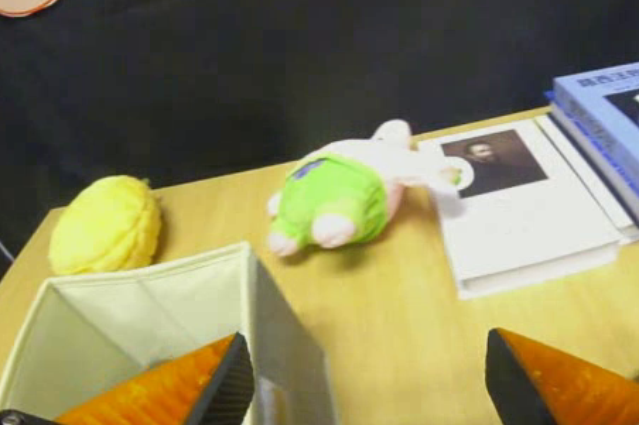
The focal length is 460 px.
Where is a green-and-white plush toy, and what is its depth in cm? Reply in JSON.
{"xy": [331, 211], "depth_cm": 42.7}
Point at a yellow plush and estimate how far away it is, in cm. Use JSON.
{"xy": [105, 232], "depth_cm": 49.4}
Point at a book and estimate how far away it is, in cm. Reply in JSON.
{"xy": [526, 228], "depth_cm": 42.9}
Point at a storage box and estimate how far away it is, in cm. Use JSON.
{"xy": [110, 319], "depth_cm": 31.6}
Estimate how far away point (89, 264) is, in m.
0.47
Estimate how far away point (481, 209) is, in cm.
47.0
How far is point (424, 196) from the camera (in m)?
0.56
